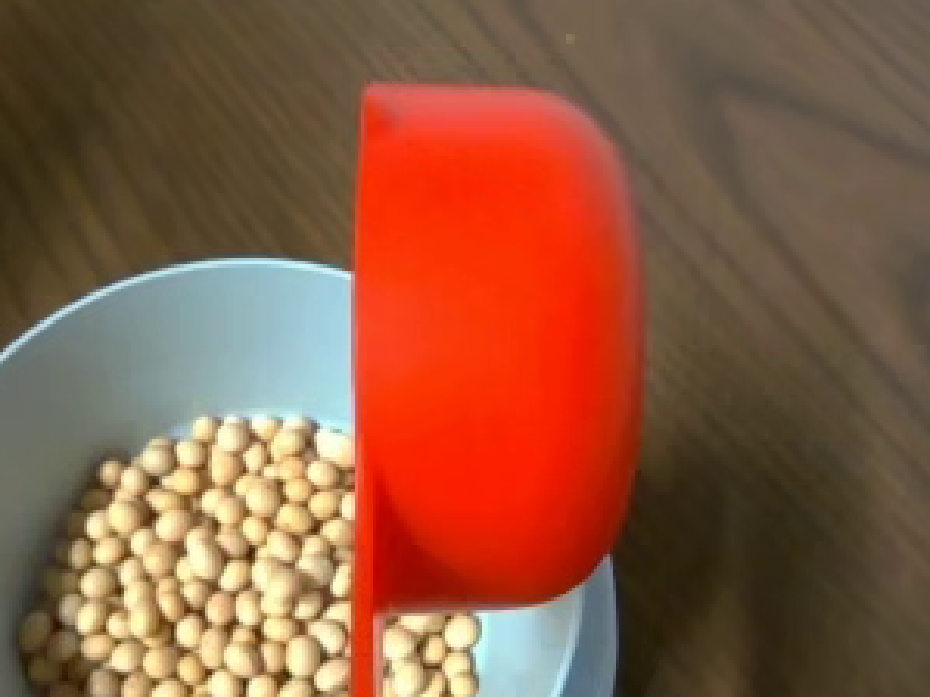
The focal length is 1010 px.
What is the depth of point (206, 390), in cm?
22.1
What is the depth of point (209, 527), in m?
0.214
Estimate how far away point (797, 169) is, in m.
0.314
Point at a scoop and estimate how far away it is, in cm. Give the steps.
Position in the image: (496, 225)
Opposite edges: (356, 471), (632, 471)
Apparent size = 632 - 356 = 276 px
Real size ≈ 2.8 cm
Distance from the camera = focal length * real size / apparent size = 1010 * 2.8 / 276 = 10.2 cm
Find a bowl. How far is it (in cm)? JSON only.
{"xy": [213, 337], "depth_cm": 21.0}
